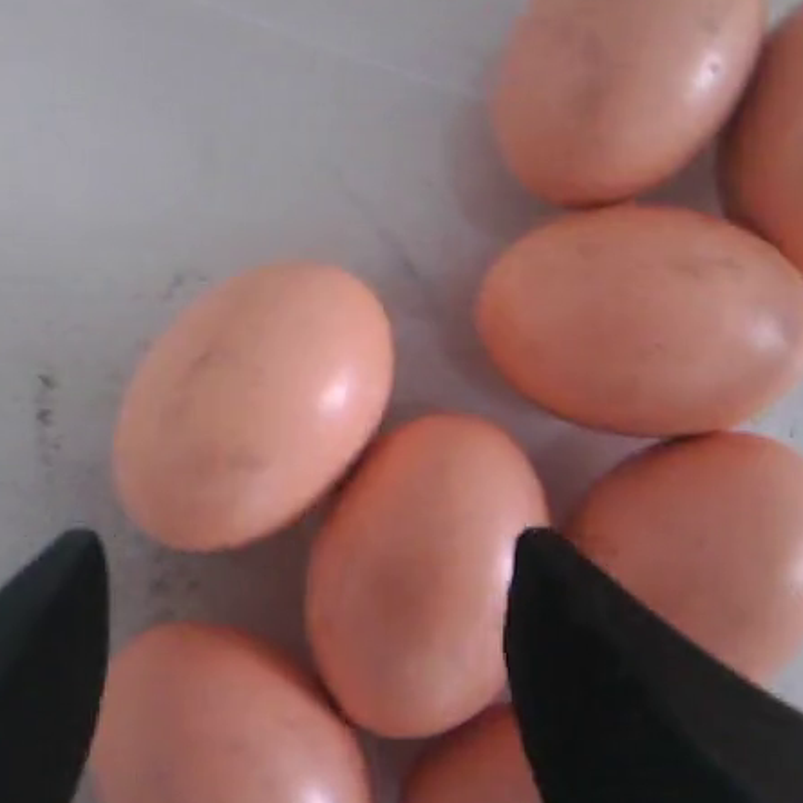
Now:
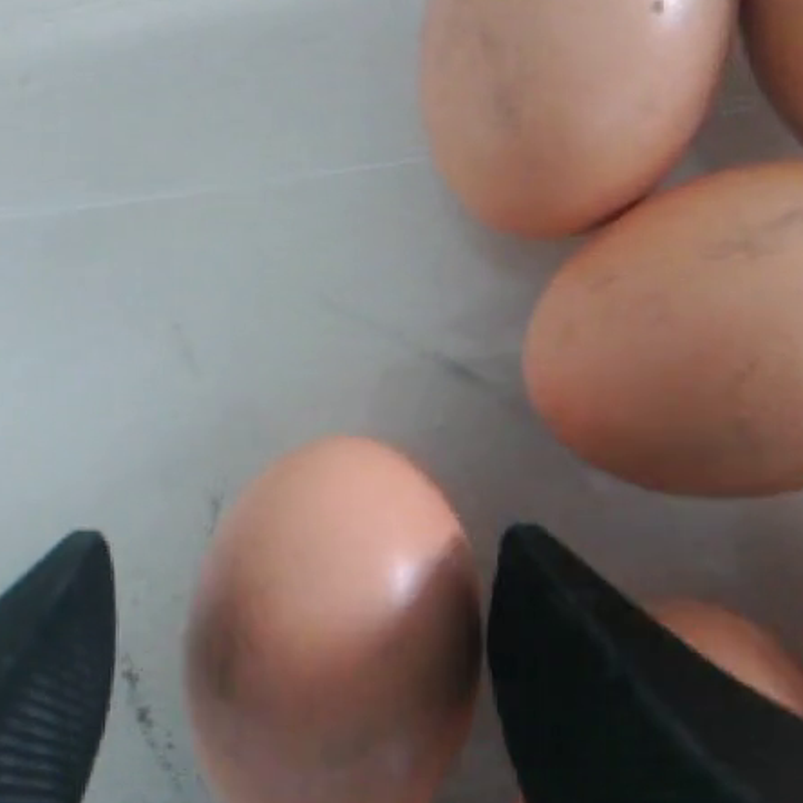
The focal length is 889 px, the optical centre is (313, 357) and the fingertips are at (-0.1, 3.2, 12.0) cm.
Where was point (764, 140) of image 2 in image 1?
[695, 194]
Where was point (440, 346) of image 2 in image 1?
[402, 240]
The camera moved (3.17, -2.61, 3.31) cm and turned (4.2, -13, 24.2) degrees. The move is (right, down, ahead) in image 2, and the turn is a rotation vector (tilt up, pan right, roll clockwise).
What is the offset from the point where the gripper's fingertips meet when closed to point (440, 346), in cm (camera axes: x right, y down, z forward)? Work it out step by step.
Same point in image 1: (402, 240)
Lens distortion: small
With the camera's turn undone = (402, 240) rotated by (-4.2, 13, -24.2) degrees = (561, 230)
Shift in x = 561 − 440 = 121 px
Pixels from centre = 561 − 313 = 248 px
Depth = (focal length × move right − pixels from centre × move ahead) / shift = (889 × 3.17 − 248 × 3.31) / 121 = (2818.13 − 820.88) / 121 = 1997.25 / 121 = 16.5 cm
Right of the camera = (x − centre x) × depth / focal length = (440 − 313) × 16.5 / 889 = 2.4 cm
Down from the camera = (y − centre y) × depth / focal length = (346 − 357) × 16.5 / 889 = -0.2 cm
Offset = (right, down, depth) − fingertips = (2.4, -0.2, 16.5) − (-0.1, 3.2, 12.0) = (2.5, -3.4, 4.5) cm
Would the fingertips close on that exact spot? no
